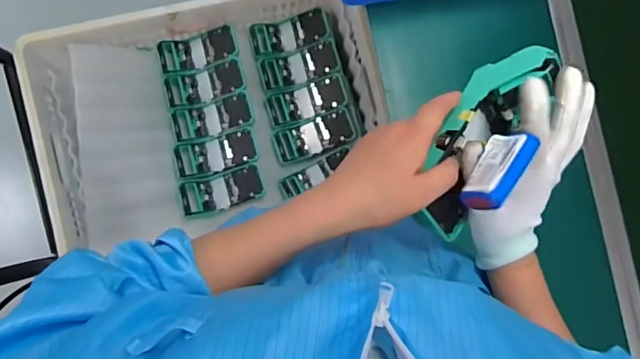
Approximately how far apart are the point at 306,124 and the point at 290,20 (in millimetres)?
239

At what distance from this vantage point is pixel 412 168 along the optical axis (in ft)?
1.20

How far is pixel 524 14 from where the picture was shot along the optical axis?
81.4 centimetres

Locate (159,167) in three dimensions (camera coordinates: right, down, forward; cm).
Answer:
(-37.0, -2.9, 110.8)

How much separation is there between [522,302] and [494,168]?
0.473 ft

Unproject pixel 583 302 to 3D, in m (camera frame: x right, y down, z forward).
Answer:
(0.453, 0.212, 0.829)

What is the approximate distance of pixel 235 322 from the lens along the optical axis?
261 millimetres

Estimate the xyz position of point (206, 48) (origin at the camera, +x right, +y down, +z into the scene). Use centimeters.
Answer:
(-25.2, -29.1, 106.7)

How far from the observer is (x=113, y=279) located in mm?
339

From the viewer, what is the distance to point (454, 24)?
0.80 m

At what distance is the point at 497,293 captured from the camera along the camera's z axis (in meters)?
0.43

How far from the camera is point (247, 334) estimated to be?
0.25 m

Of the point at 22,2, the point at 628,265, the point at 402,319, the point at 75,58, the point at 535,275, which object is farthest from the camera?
the point at 22,2

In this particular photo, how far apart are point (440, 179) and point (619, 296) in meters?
0.60

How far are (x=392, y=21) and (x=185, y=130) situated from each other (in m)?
0.49

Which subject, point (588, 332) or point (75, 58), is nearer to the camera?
point (588, 332)

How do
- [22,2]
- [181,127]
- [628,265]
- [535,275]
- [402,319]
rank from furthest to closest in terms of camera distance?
[22,2]
[181,127]
[628,265]
[535,275]
[402,319]

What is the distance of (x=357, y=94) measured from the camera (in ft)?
3.51

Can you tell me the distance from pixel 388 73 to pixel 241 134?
15.18 inches

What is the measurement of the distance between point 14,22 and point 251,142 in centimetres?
103.7

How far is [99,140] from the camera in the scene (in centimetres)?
98.8

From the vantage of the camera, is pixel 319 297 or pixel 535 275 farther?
pixel 535 275

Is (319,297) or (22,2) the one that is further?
(22,2)
